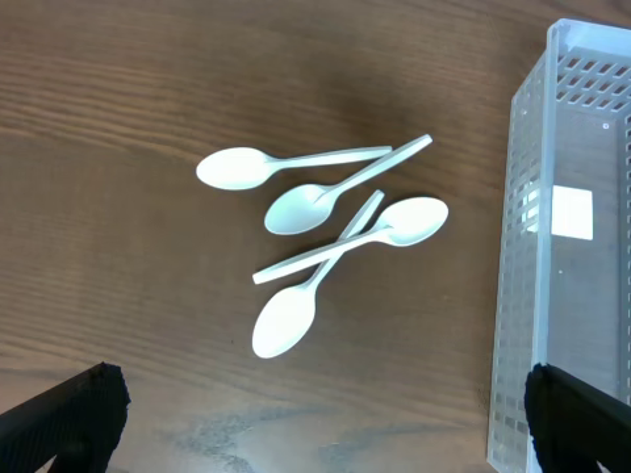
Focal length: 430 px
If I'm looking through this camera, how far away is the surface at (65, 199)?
approx. 36.0 centimeters
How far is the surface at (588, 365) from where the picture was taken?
approx. 33.9 centimeters
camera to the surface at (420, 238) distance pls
approx. 35.5 centimeters
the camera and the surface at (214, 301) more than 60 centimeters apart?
no
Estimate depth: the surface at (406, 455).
approx. 32.2 centimeters
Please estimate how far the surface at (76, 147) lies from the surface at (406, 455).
approx. 37.2 centimeters
